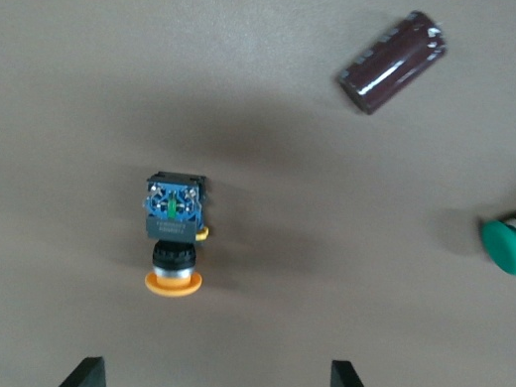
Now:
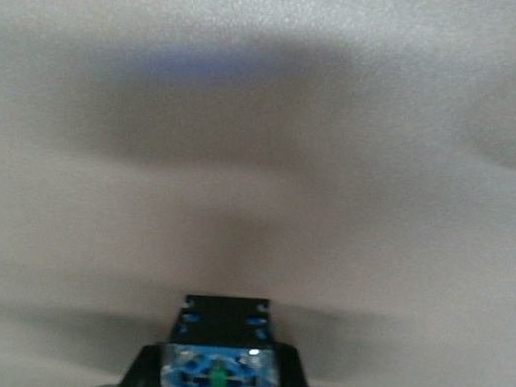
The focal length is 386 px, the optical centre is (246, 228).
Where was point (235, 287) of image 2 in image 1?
[185, 166]
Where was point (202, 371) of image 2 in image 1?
[163, 200]
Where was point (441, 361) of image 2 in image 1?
[301, 221]
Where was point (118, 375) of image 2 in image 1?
[115, 223]
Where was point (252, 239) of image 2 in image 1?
[195, 137]
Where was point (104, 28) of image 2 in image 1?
[125, 20]
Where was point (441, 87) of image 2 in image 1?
[287, 60]
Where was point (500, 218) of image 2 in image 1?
[324, 132]
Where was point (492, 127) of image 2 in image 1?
[314, 82]
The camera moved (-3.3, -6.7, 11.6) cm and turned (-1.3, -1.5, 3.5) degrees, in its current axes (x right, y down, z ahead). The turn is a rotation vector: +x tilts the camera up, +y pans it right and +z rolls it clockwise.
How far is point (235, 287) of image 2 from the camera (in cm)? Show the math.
Match in image 1: (185, 166)
Lens distortion: small
Without the rotation = (185, 166) rotated by (1.3, 1.5, -3.5) degrees = (191, 161)
Parallax in y = 161 - 287 = -126 px
Pixels from centre = 161 - 228 = -67 px
Depth = (focal length * move down - pixels from centre * move ahead) / parallax = (386 * (-6.7) - (-67) * 11.6) / (-126) = (-2586.2 - (-777.2)) / (-126) = -1809 / (-126) = 14.4 cm
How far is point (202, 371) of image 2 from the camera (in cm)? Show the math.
Match in image 1: (163, 200)
Lens distortion: small
Without the rotation = (163, 200) rotated by (1.3, 1.5, -3.5) degrees = (172, 196)
Parallax in y = 196 - 371 = -175 px
Pixels from centre = 196 - 228 = -32 px
Depth = (focal length * move down - pixels from centre * move ahead) / parallax = (386 * (-6.7) - (-32) * 11.6) / (-175) = (-2586.2 - (-371.2)) / (-175) = -2215 / (-175) = 12.7 cm
